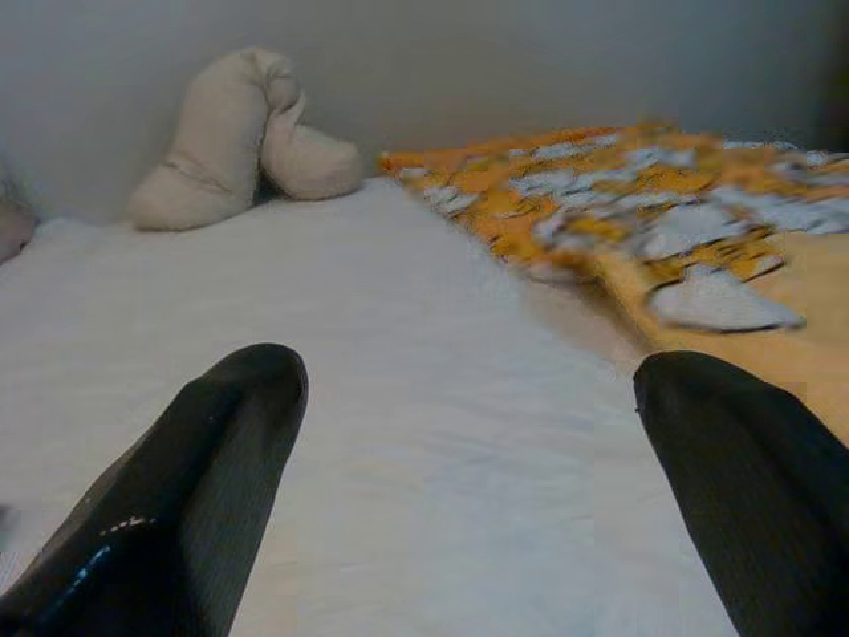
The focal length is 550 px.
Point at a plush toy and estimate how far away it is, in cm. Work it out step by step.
Location: (240, 125)
Edge pixels: (217, 60), (249, 206)
Apparent size = sqrt((249 - 217)^2 + (206 - 60)^2) = 149 px
Actual size: about 27.8 cm
Distance from the camera = focal length * actual size / apparent size = 550 * 27.8 / 149 = 102.6 cm
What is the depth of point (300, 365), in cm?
9.9
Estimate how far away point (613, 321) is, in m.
0.578
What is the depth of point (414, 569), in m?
0.333
